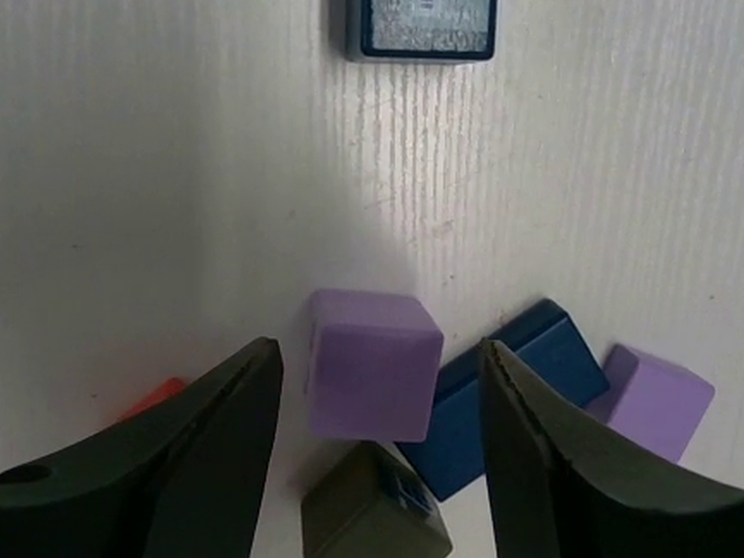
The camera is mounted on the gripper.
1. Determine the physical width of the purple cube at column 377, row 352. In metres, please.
0.030 m
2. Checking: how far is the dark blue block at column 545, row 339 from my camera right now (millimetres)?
185 mm
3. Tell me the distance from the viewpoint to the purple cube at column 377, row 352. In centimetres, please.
15.9 cm
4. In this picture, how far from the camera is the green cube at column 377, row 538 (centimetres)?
17.3 cm
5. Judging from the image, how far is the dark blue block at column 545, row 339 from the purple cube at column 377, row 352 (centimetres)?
5.2 cm
